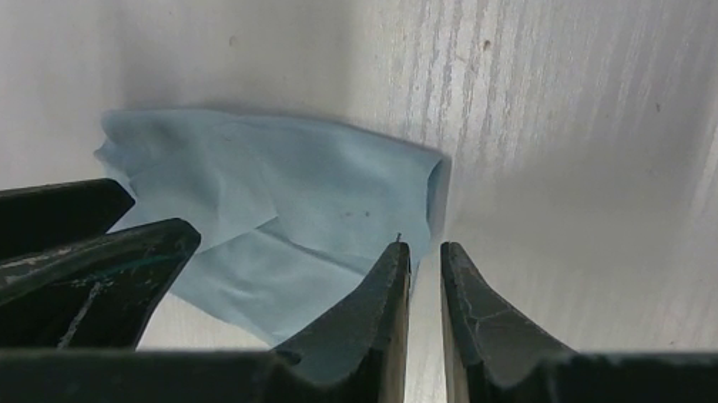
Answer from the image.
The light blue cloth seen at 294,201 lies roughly 59 millimeters from the fingertips.
